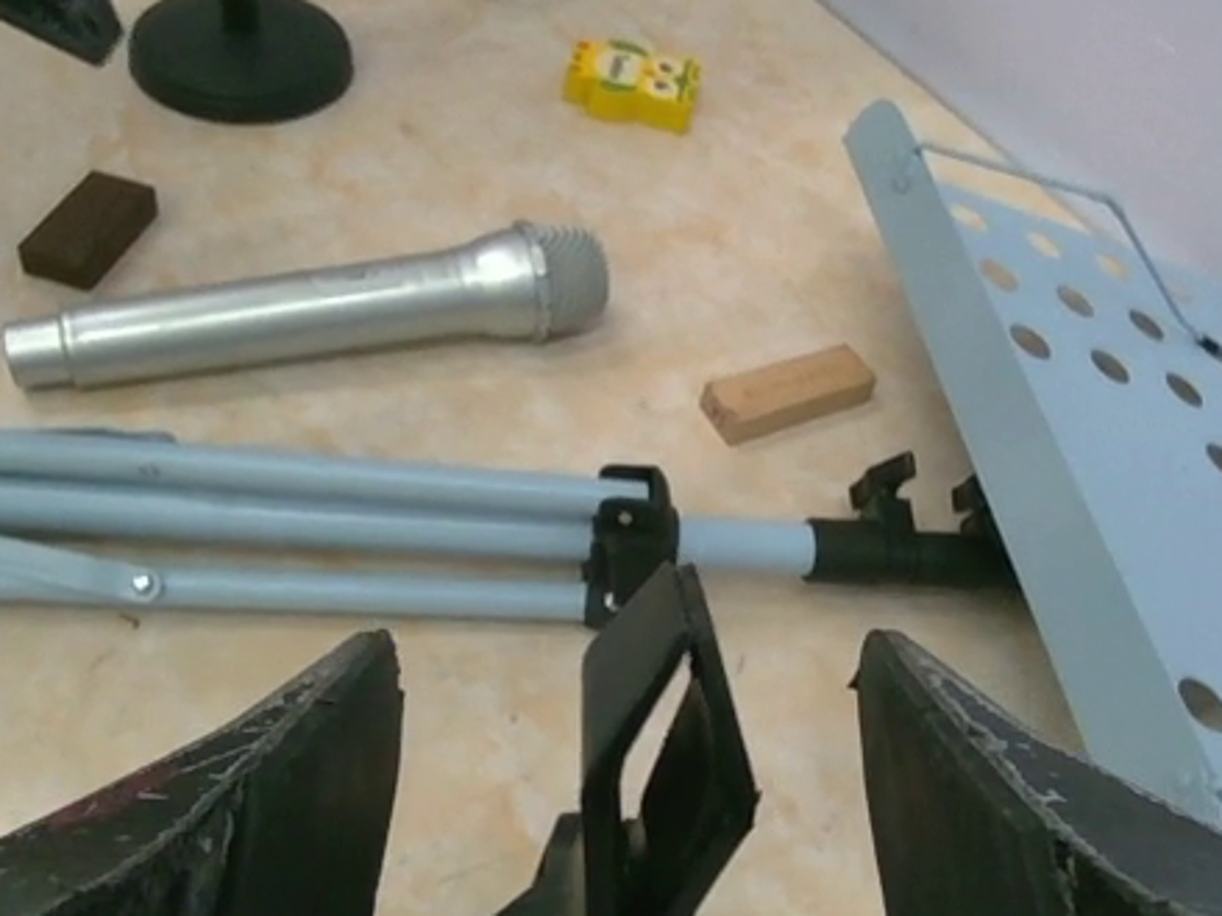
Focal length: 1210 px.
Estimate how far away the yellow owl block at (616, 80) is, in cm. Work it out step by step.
Actual size ≈ 6.9 cm
Edges: (569, 69), (696, 100)
Size in the image = √((696 - 569)² + (100 - 69)²) = 131 px
Distance from the camera = focal length · actual size / size in the image = 1210 · 6.9 / 131 = 63.7 cm
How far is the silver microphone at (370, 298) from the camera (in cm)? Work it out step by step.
Actual size ≈ 23.0 cm
Edges: (3, 336), (606, 274)
Size in the image = √((606 - 3)² + (336 - 274)²) = 606 px
Distance from the camera = focal length · actual size / size in the image = 1210 · 23.0 / 606 = 45.9 cm
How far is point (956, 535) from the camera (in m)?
0.451
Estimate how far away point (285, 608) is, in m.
0.401
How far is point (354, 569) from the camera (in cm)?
42.2
